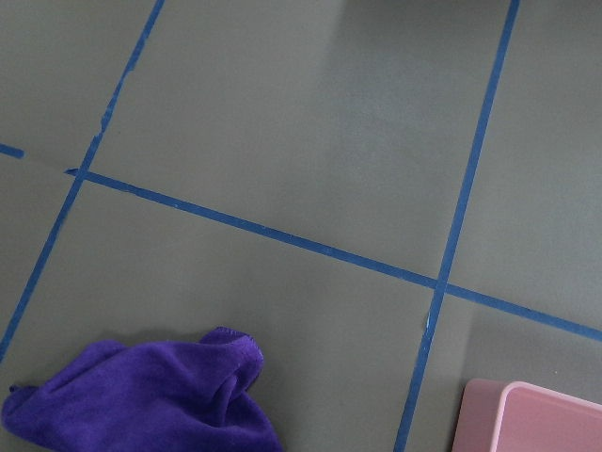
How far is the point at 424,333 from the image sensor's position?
430mm

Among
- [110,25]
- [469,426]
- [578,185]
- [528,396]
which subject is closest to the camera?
[469,426]

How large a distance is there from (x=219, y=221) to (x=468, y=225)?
10.25 inches

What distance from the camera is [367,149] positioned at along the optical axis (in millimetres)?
472

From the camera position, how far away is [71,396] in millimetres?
372

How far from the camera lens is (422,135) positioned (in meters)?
0.475

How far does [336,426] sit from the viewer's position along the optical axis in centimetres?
41.4

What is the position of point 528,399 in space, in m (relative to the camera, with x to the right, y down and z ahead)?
(0.214, 0.166, 0.412)

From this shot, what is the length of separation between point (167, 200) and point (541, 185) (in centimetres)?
39.7

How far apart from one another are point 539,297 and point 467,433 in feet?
0.512

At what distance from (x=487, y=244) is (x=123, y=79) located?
0.439 m

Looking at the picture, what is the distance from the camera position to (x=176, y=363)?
40.4 cm

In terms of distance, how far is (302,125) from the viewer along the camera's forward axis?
480mm

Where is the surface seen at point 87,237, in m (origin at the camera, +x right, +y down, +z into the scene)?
(-0.225, 0.014, 0.457)

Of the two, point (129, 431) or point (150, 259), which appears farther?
point (150, 259)

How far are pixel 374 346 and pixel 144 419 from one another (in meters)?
0.224

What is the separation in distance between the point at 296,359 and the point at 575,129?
1.269 ft

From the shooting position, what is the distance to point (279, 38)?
50.4 centimetres

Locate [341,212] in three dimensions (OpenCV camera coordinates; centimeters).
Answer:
(4.2, -1.3, 45.8)

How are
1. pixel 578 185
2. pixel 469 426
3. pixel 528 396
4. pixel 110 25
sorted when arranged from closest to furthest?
1. pixel 469 426
2. pixel 528 396
3. pixel 578 185
4. pixel 110 25

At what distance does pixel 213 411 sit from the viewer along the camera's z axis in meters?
0.404

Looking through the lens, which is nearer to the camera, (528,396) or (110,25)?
(528,396)

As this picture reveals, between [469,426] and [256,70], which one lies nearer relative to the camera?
[469,426]
